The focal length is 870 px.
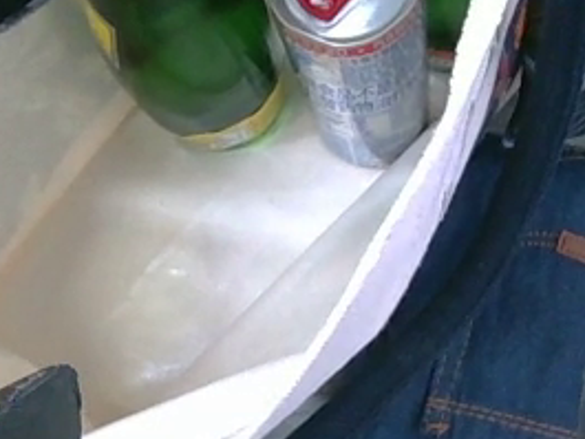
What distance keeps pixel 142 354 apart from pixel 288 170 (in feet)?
0.354

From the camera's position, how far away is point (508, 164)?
0.263 m

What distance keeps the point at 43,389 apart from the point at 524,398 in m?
0.248

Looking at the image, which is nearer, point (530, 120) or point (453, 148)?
point (453, 148)

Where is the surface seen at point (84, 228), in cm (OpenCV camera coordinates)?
(-9.7, 0.5, 42.0)

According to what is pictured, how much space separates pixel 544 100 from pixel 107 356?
0.810ft

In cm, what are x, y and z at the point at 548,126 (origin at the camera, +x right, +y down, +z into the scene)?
(7.2, -2.6, 24.3)

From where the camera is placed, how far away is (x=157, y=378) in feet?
1.300

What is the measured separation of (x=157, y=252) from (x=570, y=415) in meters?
0.199

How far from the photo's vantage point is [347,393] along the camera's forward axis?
0.271m

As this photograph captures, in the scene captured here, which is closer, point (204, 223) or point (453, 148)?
point (453, 148)

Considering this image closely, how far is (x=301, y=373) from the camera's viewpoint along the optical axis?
0.155m

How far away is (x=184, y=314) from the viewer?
1.319 feet

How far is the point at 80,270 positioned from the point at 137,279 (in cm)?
2.8

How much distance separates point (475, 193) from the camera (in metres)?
0.345

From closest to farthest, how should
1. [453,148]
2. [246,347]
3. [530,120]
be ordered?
[453,148] → [530,120] → [246,347]

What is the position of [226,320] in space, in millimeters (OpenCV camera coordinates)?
(-30, 47, 397)

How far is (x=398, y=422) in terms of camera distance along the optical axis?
34.7 cm

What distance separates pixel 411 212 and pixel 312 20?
140 millimetres

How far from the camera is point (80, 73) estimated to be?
0.398 m

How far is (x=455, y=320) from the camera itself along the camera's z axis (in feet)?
0.907

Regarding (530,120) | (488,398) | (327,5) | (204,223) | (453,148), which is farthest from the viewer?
(204,223)

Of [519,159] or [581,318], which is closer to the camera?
[519,159]
